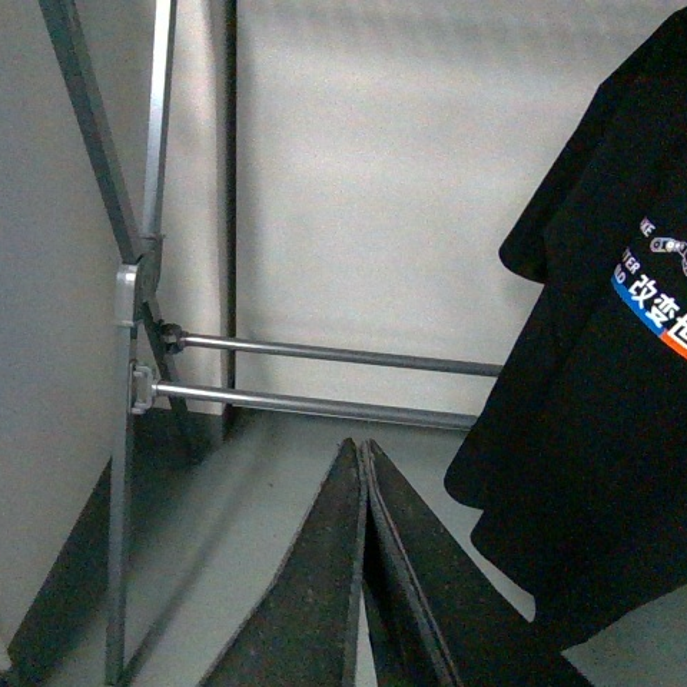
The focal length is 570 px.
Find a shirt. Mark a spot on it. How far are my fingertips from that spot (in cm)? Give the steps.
Where the fingertips would meet: at (353, 455), depth ≈ 10.2 cm
Shirt: at (640, 331), depth ≈ 58.7 cm
Ahead = object depth − fingertip depth = 58.7 − 10.2 = 48.5 cm
Right of the fingertips ≈ 34.6 cm
Down from the fingertips ≈ -4.0 cm
Total distance = √(ahead² + right² + down²) = √(48.5² + 34.6² + (-4.0)²) = 59.7 cm
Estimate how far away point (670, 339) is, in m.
0.552
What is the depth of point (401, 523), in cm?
7.8
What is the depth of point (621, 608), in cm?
58.0
